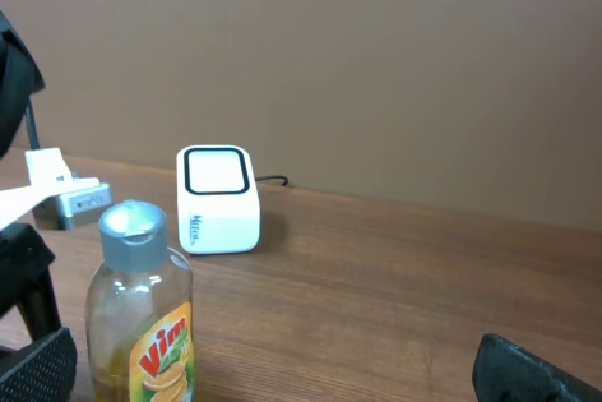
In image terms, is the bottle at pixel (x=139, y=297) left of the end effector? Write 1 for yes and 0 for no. 1
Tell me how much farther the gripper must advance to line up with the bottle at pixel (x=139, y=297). 3.5 inches
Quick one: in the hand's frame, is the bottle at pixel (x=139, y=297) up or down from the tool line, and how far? 2.1 inches down
